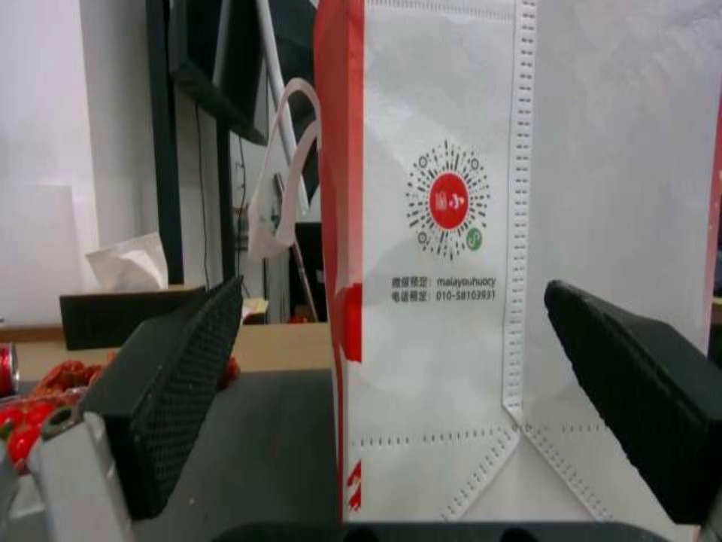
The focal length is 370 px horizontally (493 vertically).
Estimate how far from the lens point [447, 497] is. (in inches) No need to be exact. 7 inches
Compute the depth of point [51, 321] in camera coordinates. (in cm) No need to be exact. 74 centimeters
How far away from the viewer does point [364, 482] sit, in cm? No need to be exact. 19 centimeters
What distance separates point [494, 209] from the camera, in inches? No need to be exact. 7 inches
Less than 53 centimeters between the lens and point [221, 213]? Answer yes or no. No
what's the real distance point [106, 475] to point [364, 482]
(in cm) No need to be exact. 14 centimeters
